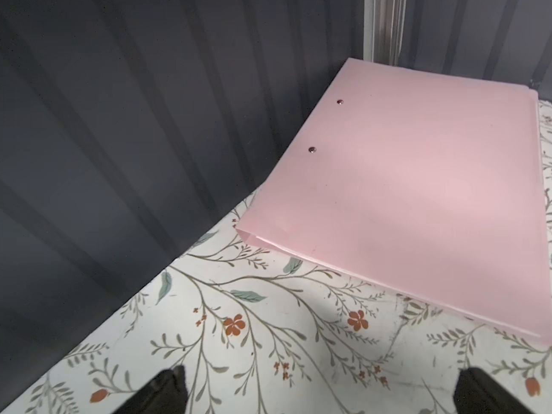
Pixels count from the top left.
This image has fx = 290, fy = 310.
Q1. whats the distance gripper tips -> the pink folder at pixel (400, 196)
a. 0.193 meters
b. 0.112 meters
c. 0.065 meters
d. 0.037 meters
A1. a.

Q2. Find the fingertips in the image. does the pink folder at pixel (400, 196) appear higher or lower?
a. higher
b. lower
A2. a.

